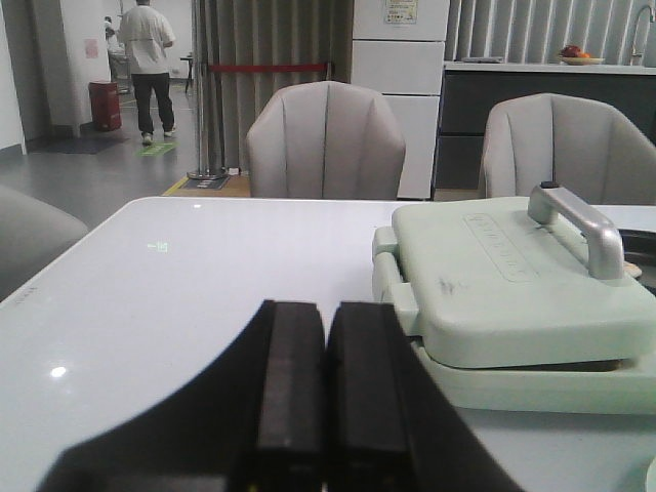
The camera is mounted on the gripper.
Answer this for the image: the spot at <100, 327> closer to the camera than the spot at <23, 391>? True or false?

false

Report the depth value at the spot at <451, 393>. (in inches) Digits only.

14.1

What's the camera's distance to the spot at <418, 234> in inches? Digits only.

19.3

Given the spot at <208, 251> and the spot at <516, 429>, return the one farther from the camera.

spot at <208, 251>

Depth estimate for the spot at <56, 247>, please. (in inches) Digits only.

28.4

Distance, the spot at <418, 234> to the spot at <56, 247> in inches? Digits only.

20.8

